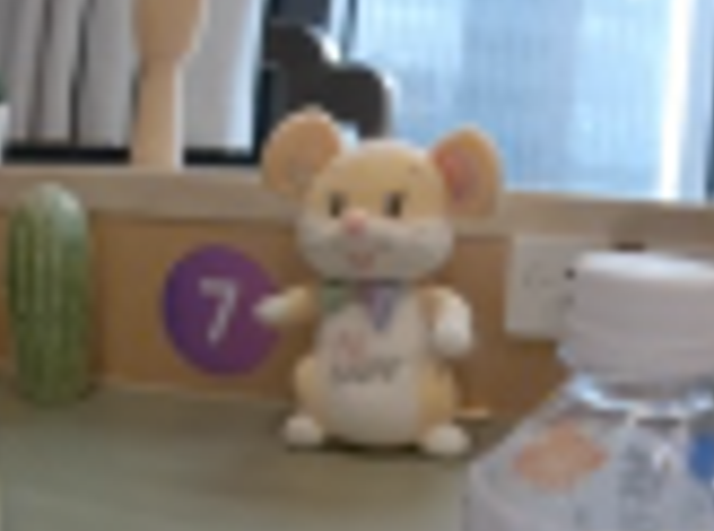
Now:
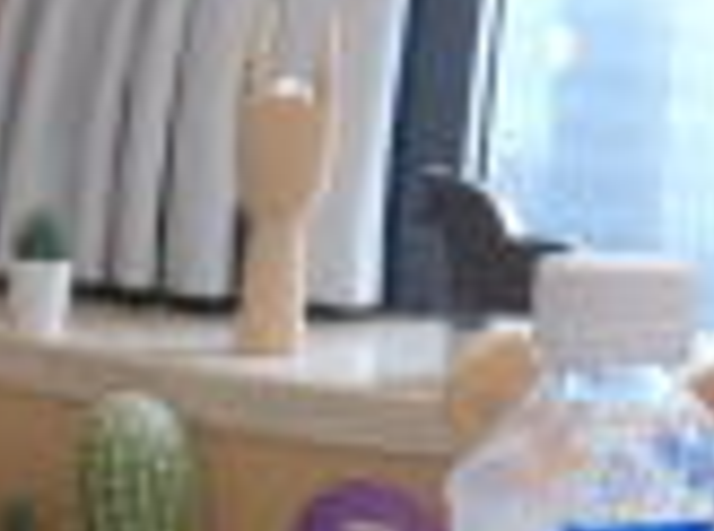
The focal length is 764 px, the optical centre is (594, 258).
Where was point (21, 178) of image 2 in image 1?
out of view
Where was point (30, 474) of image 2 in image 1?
out of view
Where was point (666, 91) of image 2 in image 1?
out of view
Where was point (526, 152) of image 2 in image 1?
[386, 26]
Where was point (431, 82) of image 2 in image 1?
out of view
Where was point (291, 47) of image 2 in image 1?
out of view
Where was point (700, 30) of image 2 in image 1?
out of view
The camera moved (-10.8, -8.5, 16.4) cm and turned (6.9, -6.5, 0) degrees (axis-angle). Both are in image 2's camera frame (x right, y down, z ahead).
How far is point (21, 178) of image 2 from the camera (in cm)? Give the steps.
Match in image 1: out of view, so can't triangulate
Estimated depth ≈ 66.8 cm
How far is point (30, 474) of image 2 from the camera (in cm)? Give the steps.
Match in image 1: out of view, so can't triangulate
Estimated depth ≈ 46.8 cm
